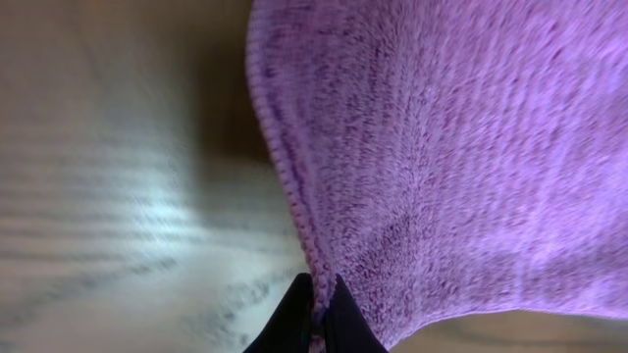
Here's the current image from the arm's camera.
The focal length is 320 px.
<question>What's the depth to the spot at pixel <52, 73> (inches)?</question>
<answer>It's roughly 3.9 in from the lens.</answer>
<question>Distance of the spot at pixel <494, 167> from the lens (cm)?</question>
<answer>Close to 13.8 cm.</answer>
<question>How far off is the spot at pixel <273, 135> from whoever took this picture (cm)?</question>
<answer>Depth: 11.2 cm.</answer>
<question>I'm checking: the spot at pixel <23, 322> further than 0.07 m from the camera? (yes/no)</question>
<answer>Yes</answer>
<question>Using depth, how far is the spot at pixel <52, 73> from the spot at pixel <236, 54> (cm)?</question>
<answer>5.8 cm or so.</answer>
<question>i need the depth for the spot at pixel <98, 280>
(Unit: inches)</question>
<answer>4.8 in or so.</answer>
